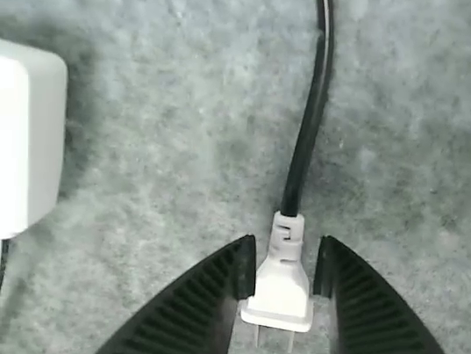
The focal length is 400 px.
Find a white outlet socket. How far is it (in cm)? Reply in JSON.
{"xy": [27, 141], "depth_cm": 10.9}
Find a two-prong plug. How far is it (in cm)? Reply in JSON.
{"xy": [278, 283], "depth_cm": 12.4}
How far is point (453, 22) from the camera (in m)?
0.116
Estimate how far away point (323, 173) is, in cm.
13.1
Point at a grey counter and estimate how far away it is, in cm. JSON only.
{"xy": [438, 106], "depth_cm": 12.3}
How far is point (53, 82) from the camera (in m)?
0.113
